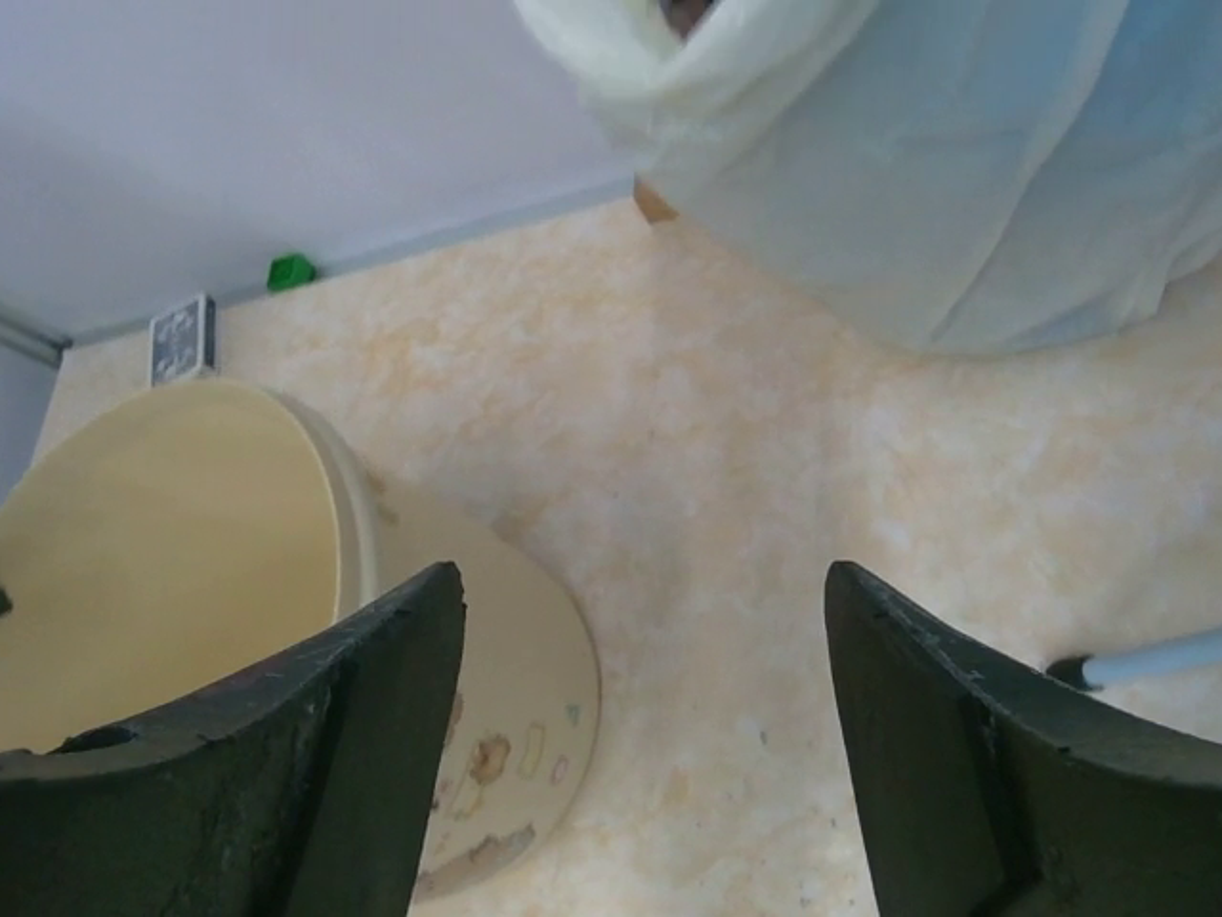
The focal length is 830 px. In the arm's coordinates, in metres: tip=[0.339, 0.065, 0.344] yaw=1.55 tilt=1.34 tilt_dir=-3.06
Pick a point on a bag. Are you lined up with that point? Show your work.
Bag: pixel (982, 163)
Going straight down, the gripper lands at: (889, 764)
Offset right in the picture ≈ 0.075 m
Offset up in the picture ≈ 0.121 m
Picture right, in the arm's axes = (cos(yaw), sin(yaw)) = (cos(1.55), sin(1.55)) = (0.021, 1.000)
Picture up, in the arm's axes = (-sin(yaw), cos(yaw)) = (-1.000, 0.021)
Move = offset right · picture right + offset up · picture up = 0.075 · (0.021, 1.000) + 0.121 · (-1.000, 0.021) = (-0.119, 0.078) m
Goal = tip + move = (0.339, 0.065) + (-0.119, 0.078) = (0.220, 0.143) m
Length of the move = √((-0.119)² + 0.078²) = 0.142 m
Lined up (within 0.02 m)? 0.142 ≥ 0.02, so no
